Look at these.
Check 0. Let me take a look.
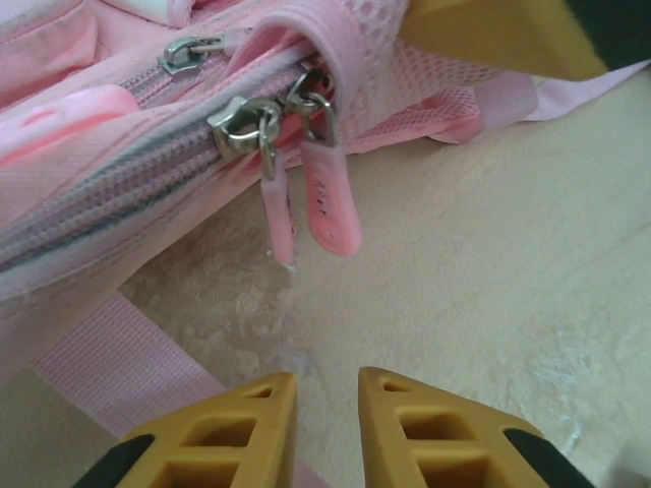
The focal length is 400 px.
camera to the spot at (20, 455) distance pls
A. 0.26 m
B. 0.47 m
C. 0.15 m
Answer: C
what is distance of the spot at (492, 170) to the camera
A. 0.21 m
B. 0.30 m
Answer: A
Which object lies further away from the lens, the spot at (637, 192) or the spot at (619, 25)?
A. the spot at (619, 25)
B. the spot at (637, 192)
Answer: B
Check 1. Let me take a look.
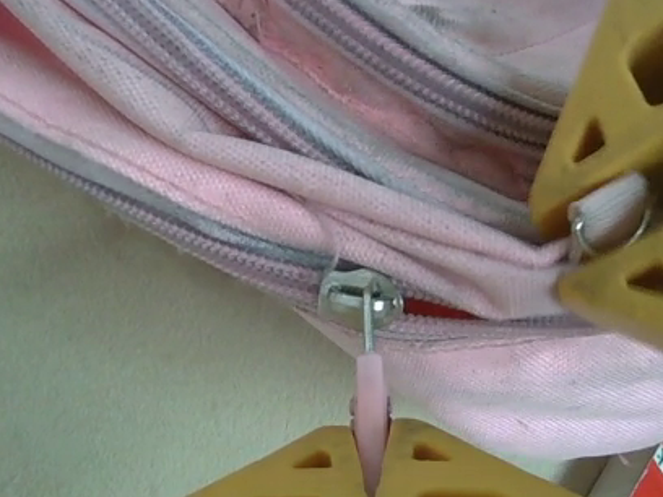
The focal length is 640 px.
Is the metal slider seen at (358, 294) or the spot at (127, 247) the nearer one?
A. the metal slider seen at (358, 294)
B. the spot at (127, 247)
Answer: A
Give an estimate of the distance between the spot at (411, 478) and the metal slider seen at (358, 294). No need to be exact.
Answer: 0.03 m
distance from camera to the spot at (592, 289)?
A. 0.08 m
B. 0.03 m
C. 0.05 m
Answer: A
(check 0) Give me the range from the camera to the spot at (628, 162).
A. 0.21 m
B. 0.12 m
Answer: A
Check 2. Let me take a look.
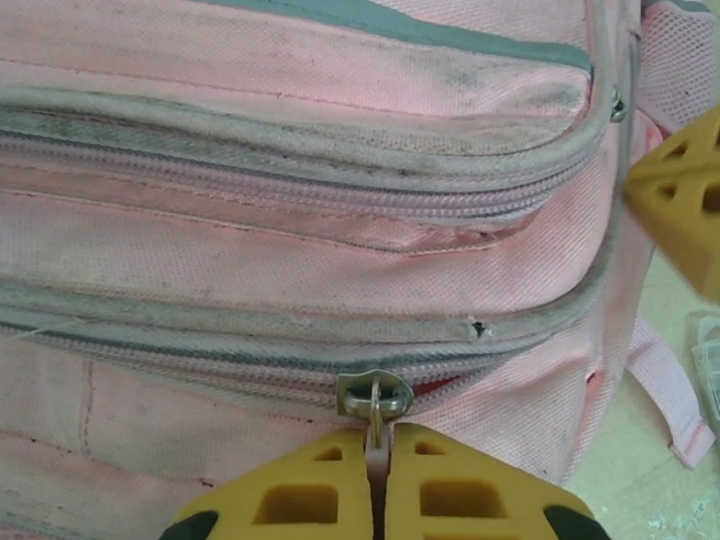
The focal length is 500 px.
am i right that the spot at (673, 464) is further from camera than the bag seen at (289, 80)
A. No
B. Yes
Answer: B
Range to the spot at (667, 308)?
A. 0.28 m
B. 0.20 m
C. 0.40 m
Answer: A
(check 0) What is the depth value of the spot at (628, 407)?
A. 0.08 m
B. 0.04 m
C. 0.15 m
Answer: C
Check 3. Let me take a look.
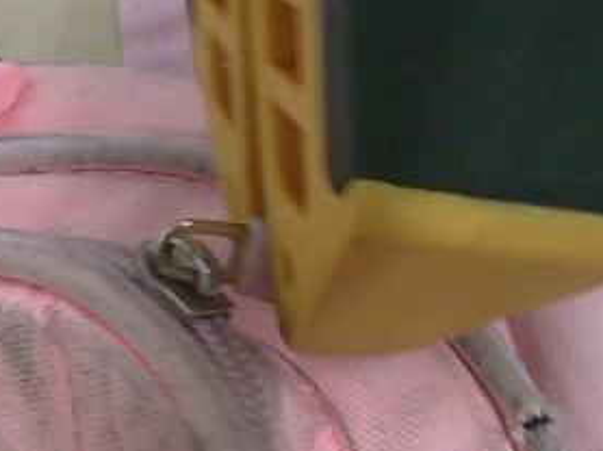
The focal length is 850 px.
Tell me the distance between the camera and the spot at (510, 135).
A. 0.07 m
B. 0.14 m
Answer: A
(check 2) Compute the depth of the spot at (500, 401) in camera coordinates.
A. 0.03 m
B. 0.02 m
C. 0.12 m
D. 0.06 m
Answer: C
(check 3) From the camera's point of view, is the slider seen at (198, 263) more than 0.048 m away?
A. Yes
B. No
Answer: A
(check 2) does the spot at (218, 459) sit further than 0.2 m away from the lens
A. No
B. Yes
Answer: A
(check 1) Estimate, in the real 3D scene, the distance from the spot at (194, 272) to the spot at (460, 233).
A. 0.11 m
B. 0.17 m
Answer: A
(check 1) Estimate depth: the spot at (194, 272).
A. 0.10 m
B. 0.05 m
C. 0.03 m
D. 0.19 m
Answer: D
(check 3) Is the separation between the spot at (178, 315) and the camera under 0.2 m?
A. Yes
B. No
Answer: A
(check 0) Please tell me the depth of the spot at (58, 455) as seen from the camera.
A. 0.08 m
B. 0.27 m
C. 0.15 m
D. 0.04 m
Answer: C
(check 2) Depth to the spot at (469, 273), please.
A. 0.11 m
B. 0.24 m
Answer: A
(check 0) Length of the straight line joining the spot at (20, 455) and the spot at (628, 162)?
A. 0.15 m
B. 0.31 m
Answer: B
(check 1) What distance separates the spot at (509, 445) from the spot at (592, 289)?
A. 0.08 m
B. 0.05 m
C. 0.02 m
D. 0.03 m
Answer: B
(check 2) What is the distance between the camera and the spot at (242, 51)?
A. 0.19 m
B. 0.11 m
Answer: B
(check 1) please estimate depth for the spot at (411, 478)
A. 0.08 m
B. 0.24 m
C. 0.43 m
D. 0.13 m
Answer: A
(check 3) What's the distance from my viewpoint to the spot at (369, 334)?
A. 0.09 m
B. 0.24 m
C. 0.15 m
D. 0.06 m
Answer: A
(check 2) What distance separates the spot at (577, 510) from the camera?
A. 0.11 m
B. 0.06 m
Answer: B
